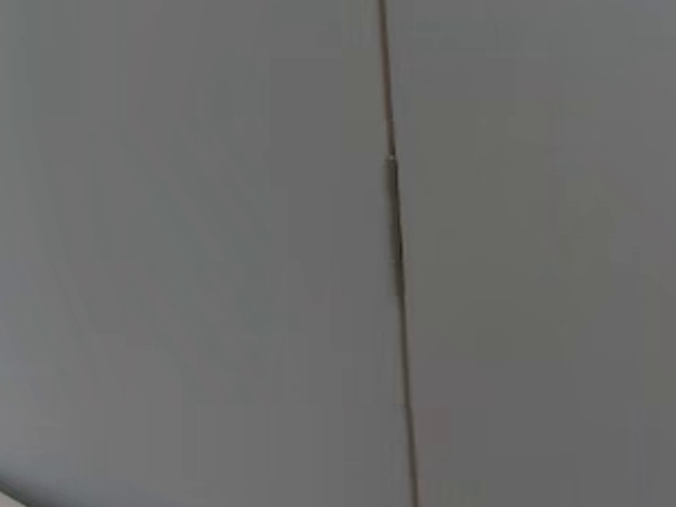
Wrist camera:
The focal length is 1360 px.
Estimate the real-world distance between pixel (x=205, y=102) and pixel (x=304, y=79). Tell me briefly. About 5.1 centimeters.
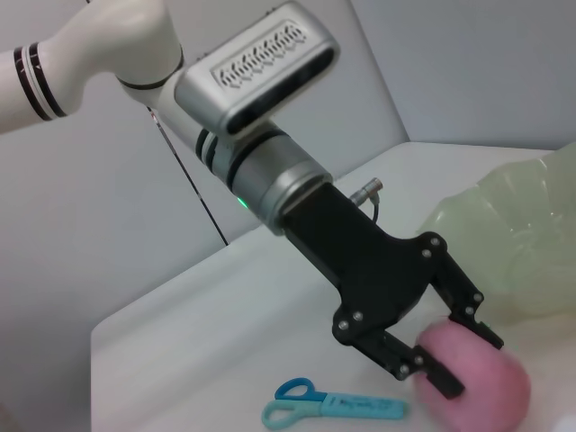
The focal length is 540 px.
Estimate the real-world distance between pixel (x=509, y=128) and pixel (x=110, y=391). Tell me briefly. About 57.9 centimeters.
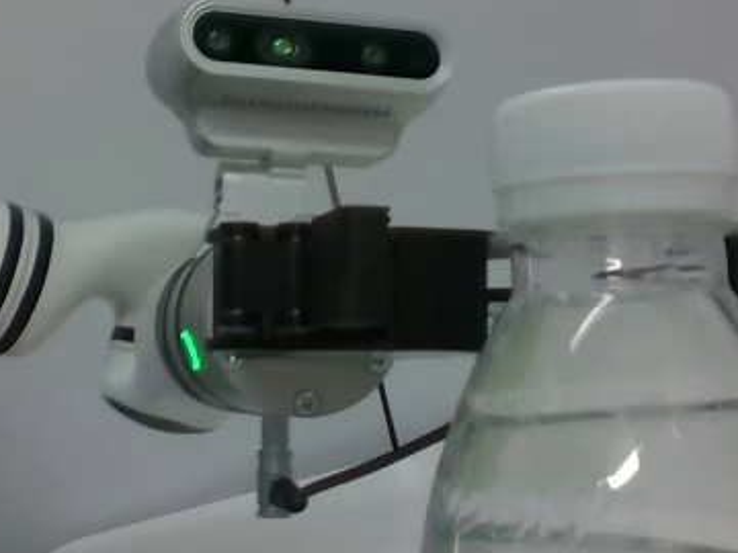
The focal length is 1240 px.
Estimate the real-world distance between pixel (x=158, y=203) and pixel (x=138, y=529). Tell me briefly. About 20.5 centimeters.
